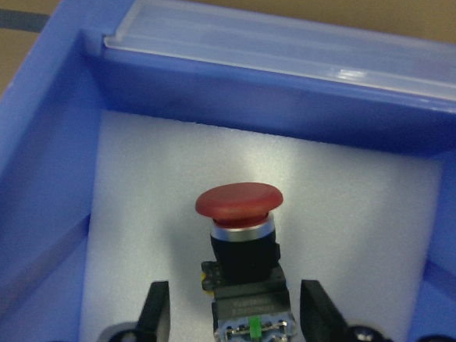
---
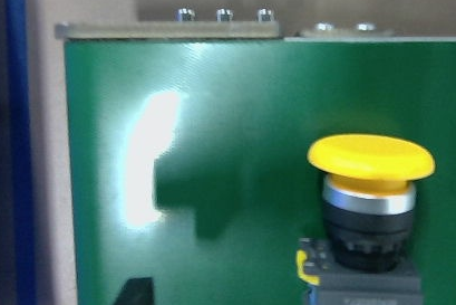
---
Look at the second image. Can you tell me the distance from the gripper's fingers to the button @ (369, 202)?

3.4 cm

